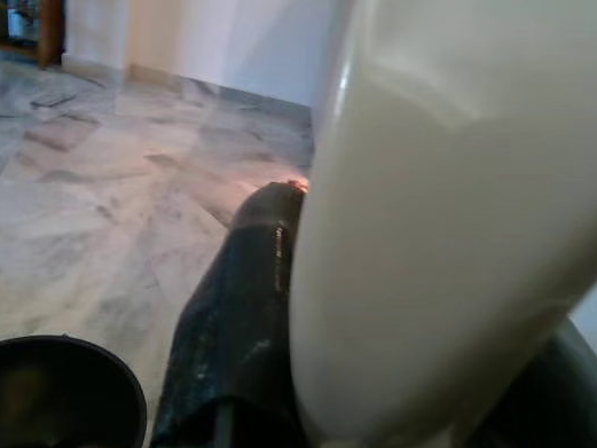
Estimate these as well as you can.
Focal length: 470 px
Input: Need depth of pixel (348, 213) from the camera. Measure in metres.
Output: Pixel (348, 213) sits 0.061 m from the camera.
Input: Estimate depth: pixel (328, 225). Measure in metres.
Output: Pixel (328, 225) has a depth from the camera of 0.063 m.
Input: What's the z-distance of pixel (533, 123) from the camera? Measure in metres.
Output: Seen from the camera, pixel (533, 123) lies at a depth of 0.051 m.
